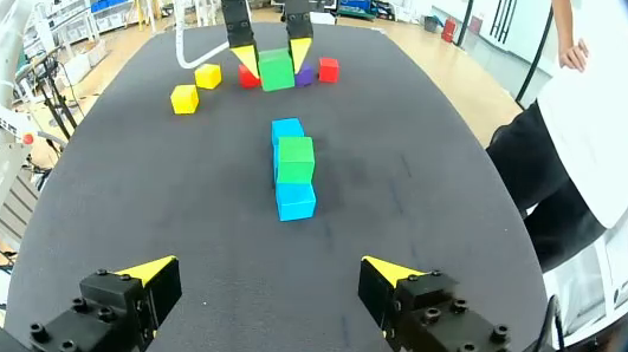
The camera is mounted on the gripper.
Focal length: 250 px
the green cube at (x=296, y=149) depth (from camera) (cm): 20.8
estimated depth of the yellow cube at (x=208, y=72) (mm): 355
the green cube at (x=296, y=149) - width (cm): 2.9
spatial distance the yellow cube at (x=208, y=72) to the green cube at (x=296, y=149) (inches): 9.3
